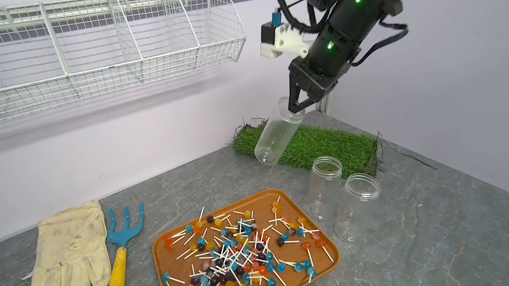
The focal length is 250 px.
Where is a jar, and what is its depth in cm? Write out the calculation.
Location: (283, 124)
Edge pixels: (265, 125), (290, 139)
Size in the image = √((290 − 265)² + (139 − 125)²) = 29 px
Real size ≈ 5.2 cm
Distance = focal length × real size / size in the image = 250 × 5.2 / 29 = 44.8 cm
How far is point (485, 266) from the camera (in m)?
0.411
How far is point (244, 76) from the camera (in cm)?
73.5
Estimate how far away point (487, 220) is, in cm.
48.2
